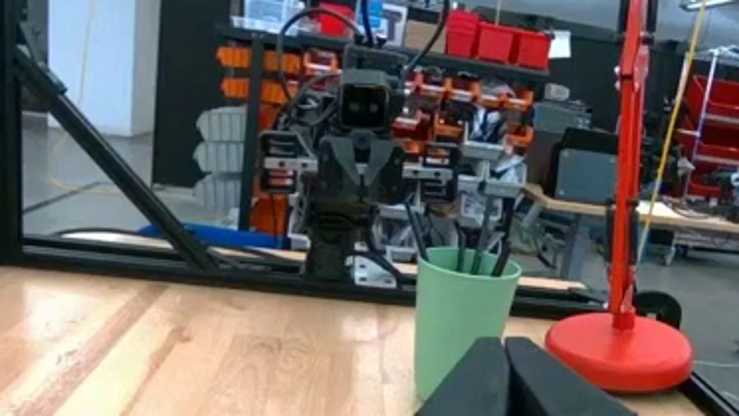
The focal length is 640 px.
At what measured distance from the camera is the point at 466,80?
226.5cm

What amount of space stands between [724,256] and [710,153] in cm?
114.1

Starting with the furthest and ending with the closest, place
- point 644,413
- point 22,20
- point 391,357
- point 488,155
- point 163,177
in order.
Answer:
point 163,177 → point 488,155 → point 22,20 → point 391,357 → point 644,413

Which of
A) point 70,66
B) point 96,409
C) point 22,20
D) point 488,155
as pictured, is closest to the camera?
point 96,409

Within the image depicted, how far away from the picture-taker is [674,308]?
2.523 ft

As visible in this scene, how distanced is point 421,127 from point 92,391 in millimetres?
1943

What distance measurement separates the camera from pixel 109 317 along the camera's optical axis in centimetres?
64.2

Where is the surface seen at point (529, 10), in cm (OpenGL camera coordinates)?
(124.9, 151.5, -498.3)

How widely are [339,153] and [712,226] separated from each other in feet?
6.821

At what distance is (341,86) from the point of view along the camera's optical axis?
0.595 metres

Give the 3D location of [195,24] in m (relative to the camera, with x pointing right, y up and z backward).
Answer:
(-1.006, 1.066, -3.990)

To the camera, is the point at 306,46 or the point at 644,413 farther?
the point at 306,46

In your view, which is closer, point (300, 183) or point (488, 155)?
point (300, 183)

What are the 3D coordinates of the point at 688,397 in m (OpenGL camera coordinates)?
(0.311, -0.184, -0.588)

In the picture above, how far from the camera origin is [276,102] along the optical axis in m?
2.613

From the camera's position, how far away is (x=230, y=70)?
2830 mm

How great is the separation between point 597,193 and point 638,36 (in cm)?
178.7

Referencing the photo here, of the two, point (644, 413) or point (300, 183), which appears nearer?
point (644, 413)

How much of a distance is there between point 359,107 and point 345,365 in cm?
23.6

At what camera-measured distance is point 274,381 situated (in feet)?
1.791

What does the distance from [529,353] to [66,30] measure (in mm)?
5380

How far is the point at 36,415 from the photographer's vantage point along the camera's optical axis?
1.520 ft

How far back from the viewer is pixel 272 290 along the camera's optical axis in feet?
2.498
